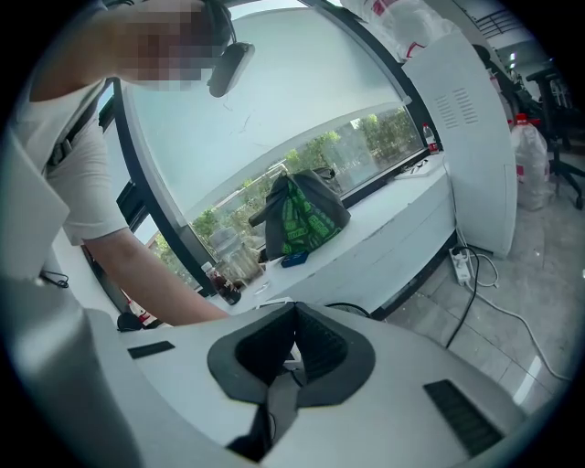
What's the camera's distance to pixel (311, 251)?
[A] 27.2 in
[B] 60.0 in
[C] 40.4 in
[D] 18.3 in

[D] 18.3 in

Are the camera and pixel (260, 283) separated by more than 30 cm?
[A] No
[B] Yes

[B] Yes

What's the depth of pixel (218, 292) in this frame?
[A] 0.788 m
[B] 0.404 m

[B] 0.404 m

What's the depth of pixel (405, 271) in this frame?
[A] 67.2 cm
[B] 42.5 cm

[B] 42.5 cm

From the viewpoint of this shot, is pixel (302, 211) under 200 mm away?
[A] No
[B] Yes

[A] No

